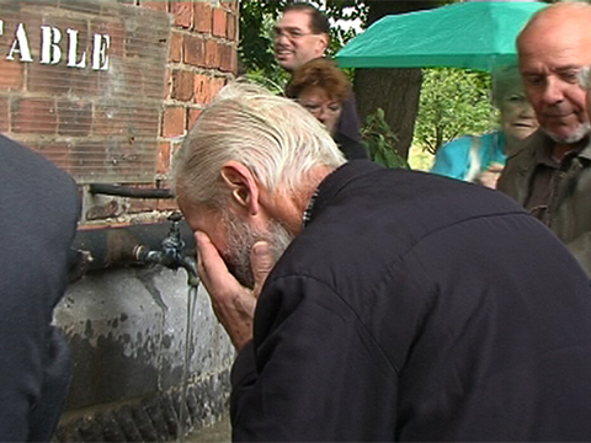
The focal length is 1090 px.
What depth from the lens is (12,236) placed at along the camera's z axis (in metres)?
1.17

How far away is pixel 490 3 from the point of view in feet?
18.0

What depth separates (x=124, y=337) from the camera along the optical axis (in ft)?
12.1

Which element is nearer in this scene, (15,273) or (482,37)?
(15,273)

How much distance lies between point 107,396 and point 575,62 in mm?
1871

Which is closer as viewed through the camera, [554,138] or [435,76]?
[554,138]

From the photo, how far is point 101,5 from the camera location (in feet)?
11.3

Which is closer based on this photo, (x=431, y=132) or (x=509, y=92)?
(x=509, y=92)

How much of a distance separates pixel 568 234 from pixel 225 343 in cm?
183

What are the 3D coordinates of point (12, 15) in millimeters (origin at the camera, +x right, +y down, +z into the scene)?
(-812, -593, 3120)

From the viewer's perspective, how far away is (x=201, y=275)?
205cm

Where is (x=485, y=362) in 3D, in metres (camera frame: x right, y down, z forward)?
(0.27, 0.20, 1.55)

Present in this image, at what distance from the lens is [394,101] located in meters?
9.46

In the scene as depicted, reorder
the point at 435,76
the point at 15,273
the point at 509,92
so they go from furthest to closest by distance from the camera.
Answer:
the point at 435,76 > the point at 509,92 > the point at 15,273

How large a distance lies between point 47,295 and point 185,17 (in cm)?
270

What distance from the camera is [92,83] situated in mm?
3443

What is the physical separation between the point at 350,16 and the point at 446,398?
9.54m

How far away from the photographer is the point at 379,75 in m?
9.55

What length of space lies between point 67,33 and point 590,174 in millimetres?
1601

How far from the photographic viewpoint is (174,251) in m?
3.56

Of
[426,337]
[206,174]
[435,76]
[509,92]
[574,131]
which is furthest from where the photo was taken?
[435,76]

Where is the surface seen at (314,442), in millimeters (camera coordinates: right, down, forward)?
(27, 307, 1512)

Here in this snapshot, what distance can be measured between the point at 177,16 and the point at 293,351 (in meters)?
2.45
